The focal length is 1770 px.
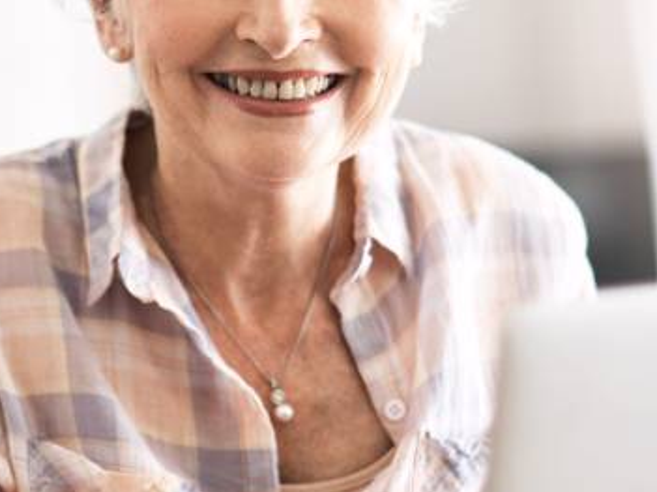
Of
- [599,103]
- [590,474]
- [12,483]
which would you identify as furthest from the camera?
[599,103]

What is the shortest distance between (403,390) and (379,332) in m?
0.05

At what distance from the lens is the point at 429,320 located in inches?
48.2

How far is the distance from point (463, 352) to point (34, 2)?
3.24m

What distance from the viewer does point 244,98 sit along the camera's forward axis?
118 centimetres

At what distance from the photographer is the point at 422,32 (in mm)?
1291

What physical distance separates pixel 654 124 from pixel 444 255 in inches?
111

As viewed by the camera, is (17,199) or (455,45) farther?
(455,45)

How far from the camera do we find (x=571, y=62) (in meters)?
4.55

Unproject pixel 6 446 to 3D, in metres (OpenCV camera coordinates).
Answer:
(-0.20, 0.13, 1.11)

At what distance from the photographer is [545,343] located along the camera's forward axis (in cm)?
70

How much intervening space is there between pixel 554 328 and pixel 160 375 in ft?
1.68

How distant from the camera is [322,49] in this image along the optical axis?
1.19 metres

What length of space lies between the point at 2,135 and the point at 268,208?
3153 mm

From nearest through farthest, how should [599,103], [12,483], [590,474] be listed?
[590,474] < [12,483] < [599,103]

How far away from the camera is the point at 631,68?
4280 mm

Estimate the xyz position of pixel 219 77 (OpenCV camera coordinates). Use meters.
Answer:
(-0.07, -0.11, 1.18)

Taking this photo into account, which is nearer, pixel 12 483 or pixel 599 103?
pixel 12 483

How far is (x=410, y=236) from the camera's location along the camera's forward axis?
4.20 ft

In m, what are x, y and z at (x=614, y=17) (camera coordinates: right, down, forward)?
(0.67, -0.54, 4.33)

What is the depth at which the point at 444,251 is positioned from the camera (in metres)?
1.25

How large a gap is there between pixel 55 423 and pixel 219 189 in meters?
0.22

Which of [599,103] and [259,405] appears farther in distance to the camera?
[599,103]
